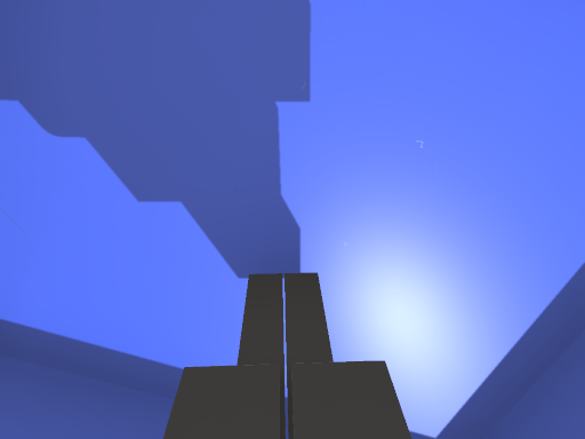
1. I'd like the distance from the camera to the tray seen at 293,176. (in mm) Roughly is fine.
119 mm
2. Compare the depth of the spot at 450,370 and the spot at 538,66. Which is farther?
the spot at 450,370
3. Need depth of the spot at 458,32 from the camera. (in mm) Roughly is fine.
102 mm
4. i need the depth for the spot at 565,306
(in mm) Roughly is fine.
143 mm
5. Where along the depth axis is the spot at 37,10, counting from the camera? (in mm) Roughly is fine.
98 mm
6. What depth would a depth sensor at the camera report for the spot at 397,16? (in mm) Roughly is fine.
100 mm
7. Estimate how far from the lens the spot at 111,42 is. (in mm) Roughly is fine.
101 mm
